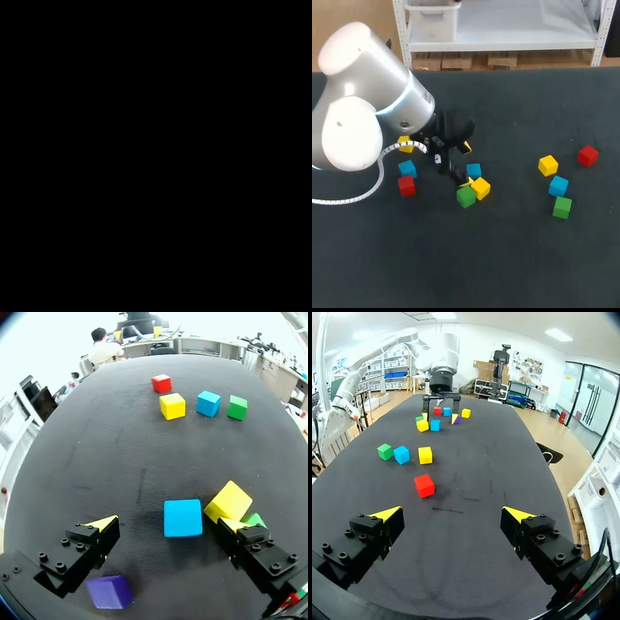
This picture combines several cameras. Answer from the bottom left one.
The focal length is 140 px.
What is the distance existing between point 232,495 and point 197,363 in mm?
487

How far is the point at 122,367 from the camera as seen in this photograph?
42.2 centimetres

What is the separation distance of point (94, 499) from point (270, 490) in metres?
0.222

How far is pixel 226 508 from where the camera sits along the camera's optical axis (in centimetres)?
9.7

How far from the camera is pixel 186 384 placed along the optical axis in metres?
0.270

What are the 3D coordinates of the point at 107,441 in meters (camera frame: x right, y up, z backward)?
(-0.072, 0.037, -0.199)

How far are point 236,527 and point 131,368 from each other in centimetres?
53.4

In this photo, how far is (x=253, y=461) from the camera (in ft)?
0.481

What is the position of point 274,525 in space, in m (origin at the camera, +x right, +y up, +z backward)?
(0.140, -0.070, -0.099)

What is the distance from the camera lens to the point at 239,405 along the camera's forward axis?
0.167 metres

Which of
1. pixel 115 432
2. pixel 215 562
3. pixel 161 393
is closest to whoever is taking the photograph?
pixel 215 562

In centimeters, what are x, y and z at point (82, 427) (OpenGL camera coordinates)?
(-14.3, 7.5, -23.3)

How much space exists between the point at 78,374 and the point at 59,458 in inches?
83.97

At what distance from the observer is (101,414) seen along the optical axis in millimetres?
245

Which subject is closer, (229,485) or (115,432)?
(229,485)

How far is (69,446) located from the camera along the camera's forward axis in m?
0.210

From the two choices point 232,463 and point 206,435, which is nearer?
point 232,463

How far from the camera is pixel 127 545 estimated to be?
0.119m

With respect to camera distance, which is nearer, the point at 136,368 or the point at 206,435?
the point at 206,435

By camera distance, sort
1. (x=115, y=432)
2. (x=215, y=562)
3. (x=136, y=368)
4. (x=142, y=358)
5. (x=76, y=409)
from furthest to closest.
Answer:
1. (x=142, y=358)
2. (x=136, y=368)
3. (x=76, y=409)
4. (x=115, y=432)
5. (x=215, y=562)

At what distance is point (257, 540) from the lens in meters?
0.052

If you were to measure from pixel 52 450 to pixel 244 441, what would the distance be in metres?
0.347

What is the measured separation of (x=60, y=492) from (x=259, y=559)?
8.97 inches
